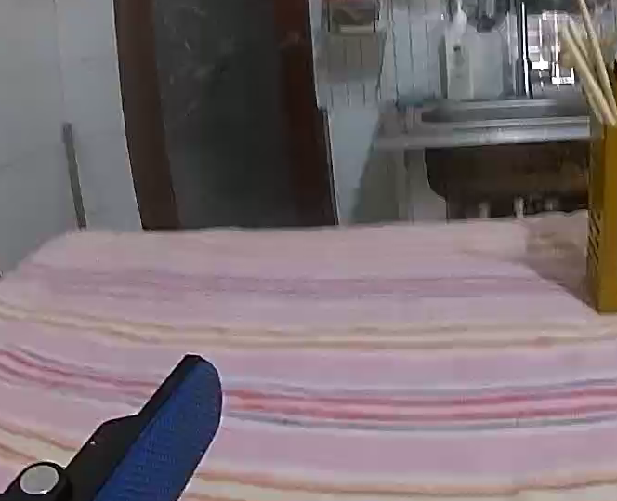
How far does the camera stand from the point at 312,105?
1652mm

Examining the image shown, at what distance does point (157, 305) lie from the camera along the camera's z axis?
441 mm

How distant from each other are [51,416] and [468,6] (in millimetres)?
1436

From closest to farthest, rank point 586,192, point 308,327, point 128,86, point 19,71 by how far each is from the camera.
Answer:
1. point 308,327
2. point 586,192
3. point 19,71
4. point 128,86

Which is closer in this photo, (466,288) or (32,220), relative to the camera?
(466,288)

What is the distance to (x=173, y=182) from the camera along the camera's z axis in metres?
1.818

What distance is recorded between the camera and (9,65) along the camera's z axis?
1.474 meters

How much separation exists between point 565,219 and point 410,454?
34.2cm

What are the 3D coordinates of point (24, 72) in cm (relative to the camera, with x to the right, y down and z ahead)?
(-89.8, -50.0, 154.8)

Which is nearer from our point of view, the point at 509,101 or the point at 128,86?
the point at 509,101

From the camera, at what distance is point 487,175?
1.132 meters

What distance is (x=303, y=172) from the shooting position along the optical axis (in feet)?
5.667

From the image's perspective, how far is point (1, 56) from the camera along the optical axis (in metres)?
1.426

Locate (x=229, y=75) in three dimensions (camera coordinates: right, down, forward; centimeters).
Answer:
(-25.1, -51.2, 166.6)

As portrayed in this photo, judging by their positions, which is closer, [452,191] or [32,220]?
[452,191]

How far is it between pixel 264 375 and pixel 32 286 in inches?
10.83

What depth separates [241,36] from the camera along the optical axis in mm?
1618

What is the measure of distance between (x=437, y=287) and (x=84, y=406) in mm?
260

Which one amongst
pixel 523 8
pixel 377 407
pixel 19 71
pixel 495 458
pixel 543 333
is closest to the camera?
pixel 495 458

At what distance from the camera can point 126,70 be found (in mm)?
1707

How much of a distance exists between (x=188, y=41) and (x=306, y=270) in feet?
4.560

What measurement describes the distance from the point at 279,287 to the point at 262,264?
0.163ft

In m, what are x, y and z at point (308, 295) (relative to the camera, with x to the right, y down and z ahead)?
(0.000, 0.033, 0.432)
